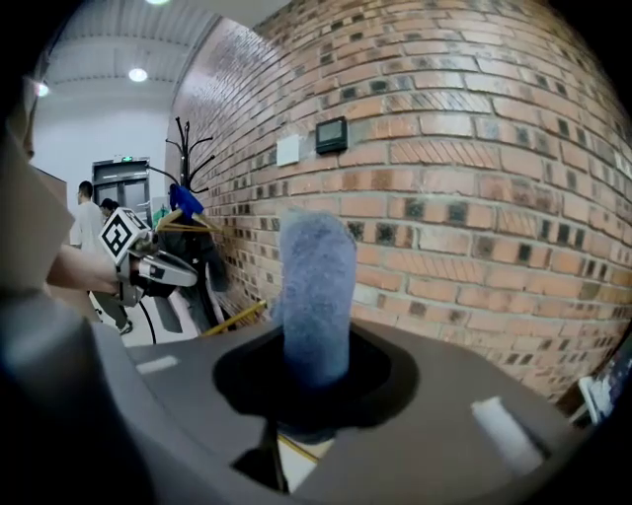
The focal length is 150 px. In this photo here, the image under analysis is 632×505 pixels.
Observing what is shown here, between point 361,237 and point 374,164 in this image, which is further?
point 361,237

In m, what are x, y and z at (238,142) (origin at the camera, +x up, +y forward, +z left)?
(0.492, 0.557, 0.363)

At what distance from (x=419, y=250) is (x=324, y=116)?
16.51 inches

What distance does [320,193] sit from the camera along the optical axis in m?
0.398

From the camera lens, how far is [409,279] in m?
0.323

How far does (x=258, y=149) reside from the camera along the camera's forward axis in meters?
0.493

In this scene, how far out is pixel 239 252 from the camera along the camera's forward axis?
0.748m

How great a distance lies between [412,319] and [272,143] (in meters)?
0.704

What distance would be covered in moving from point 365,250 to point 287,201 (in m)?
0.289

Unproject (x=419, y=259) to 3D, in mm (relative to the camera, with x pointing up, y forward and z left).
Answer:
(-26, 301, -234)

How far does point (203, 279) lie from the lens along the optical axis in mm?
750

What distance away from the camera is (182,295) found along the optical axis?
2.157 feet

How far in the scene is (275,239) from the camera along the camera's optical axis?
0.551 meters

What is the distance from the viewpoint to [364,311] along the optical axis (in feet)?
1.355

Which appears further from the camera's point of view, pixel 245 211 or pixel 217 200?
pixel 217 200

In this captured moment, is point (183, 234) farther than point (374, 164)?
Yes

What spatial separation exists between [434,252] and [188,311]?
1.169 metres

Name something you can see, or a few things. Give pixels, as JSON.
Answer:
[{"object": "ceiling lamp", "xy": [138, 73]}]
